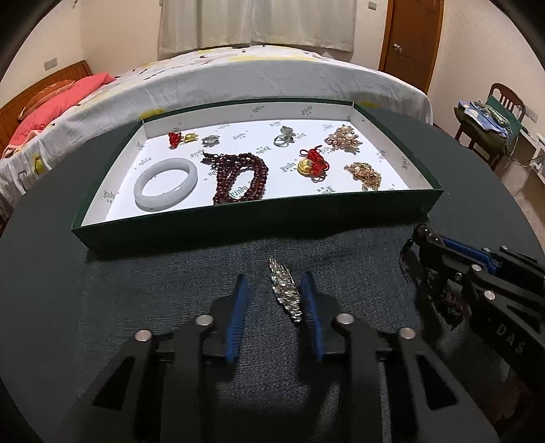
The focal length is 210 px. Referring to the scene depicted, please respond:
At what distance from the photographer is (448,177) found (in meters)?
0.231

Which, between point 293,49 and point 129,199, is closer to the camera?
point 129,199

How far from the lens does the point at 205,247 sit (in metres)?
0.142

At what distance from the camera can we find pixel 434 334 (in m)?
0.103

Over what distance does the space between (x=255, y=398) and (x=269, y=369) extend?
20 millimetres

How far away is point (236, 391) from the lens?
8.8 cm

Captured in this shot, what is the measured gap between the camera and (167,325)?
10.8 cm

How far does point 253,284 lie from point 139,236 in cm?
9.0

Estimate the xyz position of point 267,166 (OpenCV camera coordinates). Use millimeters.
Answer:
(-8, -62, 205)

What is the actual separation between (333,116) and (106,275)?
35.2 centimetres

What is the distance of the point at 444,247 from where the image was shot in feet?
0.339

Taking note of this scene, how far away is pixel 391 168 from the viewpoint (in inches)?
8.55

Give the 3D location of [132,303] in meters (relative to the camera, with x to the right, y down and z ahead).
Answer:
(-0.100, 0.053, 0.114)

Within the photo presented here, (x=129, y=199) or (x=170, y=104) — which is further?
(x=170, y=104)

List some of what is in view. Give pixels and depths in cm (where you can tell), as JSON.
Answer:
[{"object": "silver crystal brooch", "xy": [286, 293], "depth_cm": 12.2}, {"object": "green box lid", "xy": [259, 218], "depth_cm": 13.4}, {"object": "pale jade bangle", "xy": [165, 183]}, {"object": "bed", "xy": [238, 78], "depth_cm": 39.4}]

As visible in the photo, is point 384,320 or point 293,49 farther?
point 293,49

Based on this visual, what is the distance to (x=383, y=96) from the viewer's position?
44.7 centimetres

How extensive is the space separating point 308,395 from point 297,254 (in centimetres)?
9.1
